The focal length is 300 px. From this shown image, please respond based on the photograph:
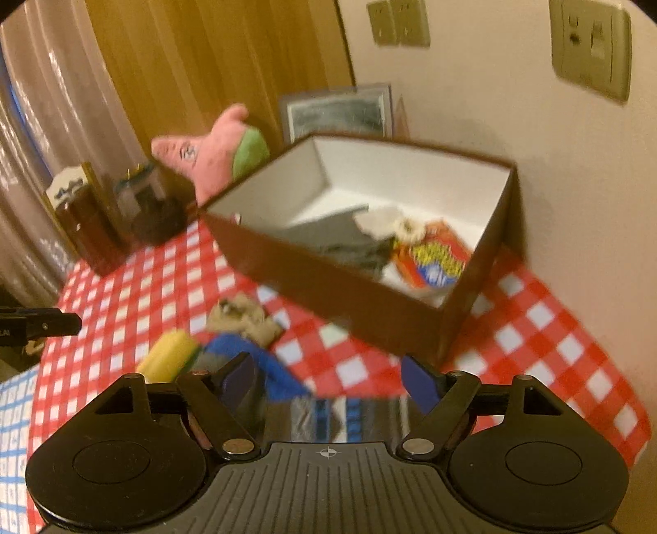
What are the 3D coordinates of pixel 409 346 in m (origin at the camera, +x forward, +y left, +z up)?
(0.260, -0.072, -0.054)

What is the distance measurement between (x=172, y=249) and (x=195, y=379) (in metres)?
0.539

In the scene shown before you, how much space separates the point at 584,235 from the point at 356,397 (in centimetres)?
28.5

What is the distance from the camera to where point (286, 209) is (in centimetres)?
50.2

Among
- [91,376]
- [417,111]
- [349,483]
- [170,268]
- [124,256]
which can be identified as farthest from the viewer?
[124,256]

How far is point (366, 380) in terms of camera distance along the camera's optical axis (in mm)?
293

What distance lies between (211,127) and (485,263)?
58.8cm

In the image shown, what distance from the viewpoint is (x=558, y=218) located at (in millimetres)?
261

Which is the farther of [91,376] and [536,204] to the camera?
[91,376]

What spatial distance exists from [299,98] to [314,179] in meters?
0.167

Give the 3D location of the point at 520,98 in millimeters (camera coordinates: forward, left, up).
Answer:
(236, -207, 201)

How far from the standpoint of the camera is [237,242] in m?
0.355

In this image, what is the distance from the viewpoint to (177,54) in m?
0.428

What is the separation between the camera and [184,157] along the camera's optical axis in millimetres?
528

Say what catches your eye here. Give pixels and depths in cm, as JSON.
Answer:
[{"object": "snack packet", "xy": [434, 258], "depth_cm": 35.3}, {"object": "white scrunchie", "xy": [406, 228], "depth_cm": 39.4}, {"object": "grey cloth", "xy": [341, 243], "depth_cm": 39.0}, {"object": "blue cloth", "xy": [267, 366], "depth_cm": 30.6}]

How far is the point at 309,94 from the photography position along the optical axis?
1.612ft

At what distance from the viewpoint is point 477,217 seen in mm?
386
